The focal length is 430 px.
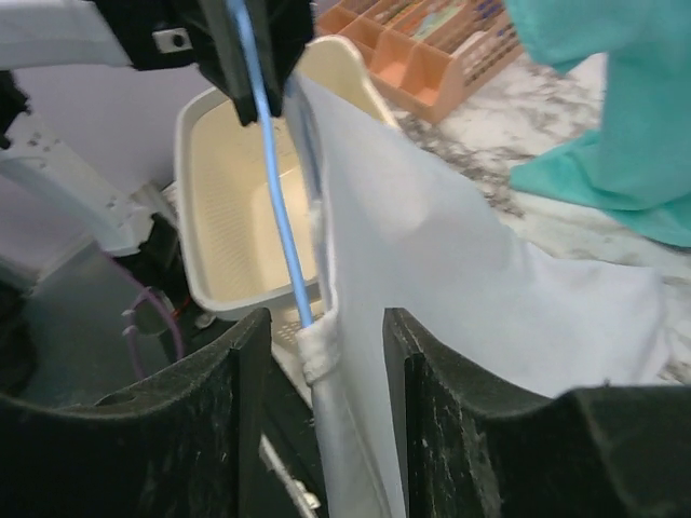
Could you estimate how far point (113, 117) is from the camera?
0.738 metres

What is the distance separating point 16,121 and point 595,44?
53.6 centimetres

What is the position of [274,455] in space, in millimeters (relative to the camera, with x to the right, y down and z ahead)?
(-88, 236, 511)

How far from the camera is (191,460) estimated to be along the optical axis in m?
0.070

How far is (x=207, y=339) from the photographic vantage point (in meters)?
0.622

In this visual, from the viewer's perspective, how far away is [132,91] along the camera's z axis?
0.730 metres

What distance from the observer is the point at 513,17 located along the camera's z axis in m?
0.368

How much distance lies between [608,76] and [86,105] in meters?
0.754

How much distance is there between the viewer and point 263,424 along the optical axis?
21.13 inches

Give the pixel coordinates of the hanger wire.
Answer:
(274, 185)

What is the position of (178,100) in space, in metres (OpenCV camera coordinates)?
(-0.316, -0.299, 0.789)

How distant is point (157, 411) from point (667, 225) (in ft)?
1.940

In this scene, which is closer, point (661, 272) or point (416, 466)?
point (416, 466)

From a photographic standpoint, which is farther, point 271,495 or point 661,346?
point 271,495

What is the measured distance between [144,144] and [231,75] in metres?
0.753

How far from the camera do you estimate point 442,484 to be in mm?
73

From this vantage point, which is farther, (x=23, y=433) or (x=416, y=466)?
(x=416, y=466)

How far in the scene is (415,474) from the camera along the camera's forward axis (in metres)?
0.096
